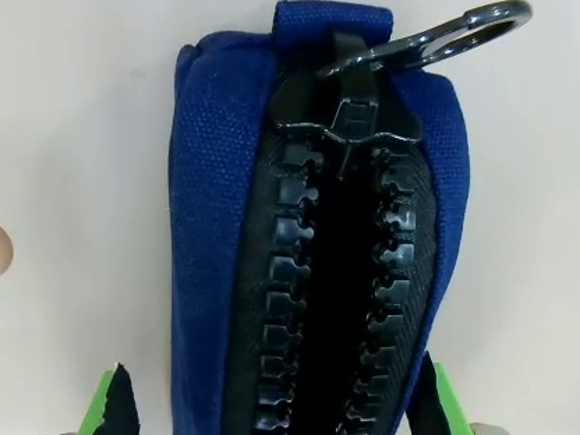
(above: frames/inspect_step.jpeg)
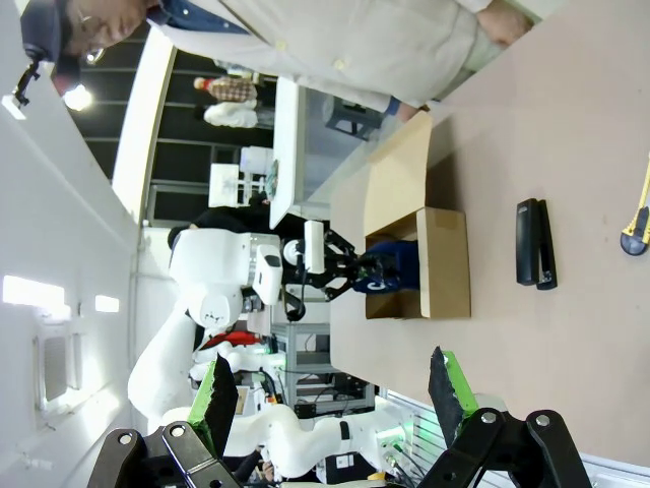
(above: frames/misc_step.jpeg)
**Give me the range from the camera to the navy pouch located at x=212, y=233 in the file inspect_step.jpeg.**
Maybe 10.4 cm.

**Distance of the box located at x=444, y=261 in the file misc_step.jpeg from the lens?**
Close to 58.1 cm.

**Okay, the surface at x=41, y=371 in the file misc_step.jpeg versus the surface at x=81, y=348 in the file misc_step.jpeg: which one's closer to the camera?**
The surface at x=41, y=371 in the file misc_step.jpeg is nearer.

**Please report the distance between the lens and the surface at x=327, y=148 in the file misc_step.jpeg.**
It's about 410.4 cm away.

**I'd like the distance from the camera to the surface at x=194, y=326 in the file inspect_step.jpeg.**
11.3 cm from the camera.

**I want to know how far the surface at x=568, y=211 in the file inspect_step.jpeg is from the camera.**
It's roughly 22.6 cm from the lens.

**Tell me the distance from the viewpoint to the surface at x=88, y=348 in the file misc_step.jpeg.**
Maybe 330.2 cm.

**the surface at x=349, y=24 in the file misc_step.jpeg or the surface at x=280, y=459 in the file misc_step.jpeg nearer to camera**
The closer one is the surface at x=349, y=24 in the file misc_step.jpeg.

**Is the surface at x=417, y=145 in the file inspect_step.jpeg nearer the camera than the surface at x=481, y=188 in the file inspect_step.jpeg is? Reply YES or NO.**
YES

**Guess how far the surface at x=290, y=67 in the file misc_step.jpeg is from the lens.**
It's roughly 66.5 cm from the lens.

